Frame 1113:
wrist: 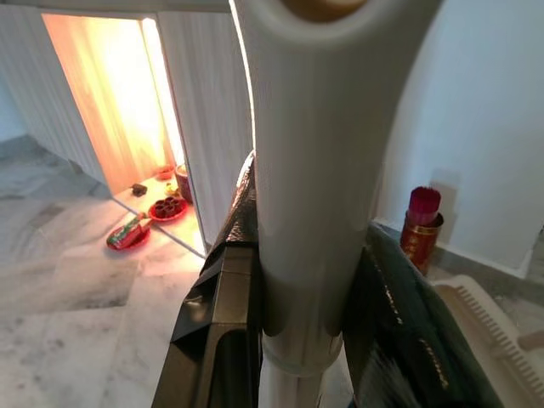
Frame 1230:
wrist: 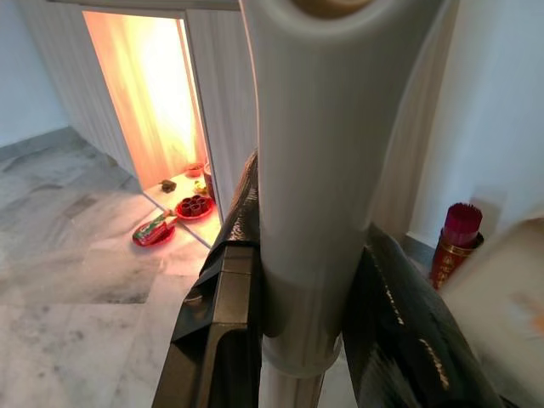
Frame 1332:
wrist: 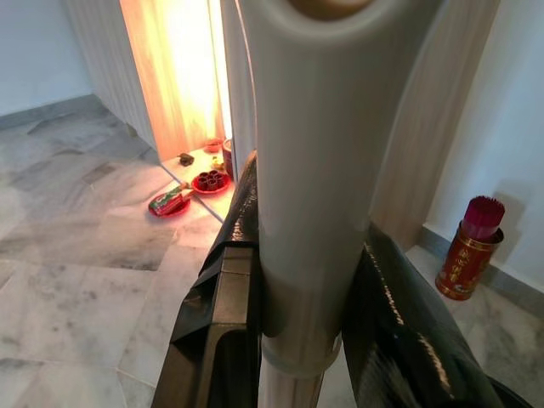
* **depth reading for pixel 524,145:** 79.5 centimeters
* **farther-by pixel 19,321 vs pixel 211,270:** 86.9 centimeters
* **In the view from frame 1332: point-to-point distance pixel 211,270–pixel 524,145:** 94.4 centimeters
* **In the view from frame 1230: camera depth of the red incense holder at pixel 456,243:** 85.2 centimeters
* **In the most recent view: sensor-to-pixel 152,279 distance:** 103.4 centimeters
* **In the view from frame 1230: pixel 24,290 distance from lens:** 111.4 centimeters
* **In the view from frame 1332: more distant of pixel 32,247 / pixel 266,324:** pixel 32,247
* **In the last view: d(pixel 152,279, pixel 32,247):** 46.6 centimeters
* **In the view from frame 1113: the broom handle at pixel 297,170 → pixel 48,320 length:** 122.7 centimeters
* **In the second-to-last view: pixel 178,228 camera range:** 131.9 centimeters
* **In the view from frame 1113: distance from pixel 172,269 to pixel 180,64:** 66.6 centimeters
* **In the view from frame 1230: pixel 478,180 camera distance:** 87.3 centimeters
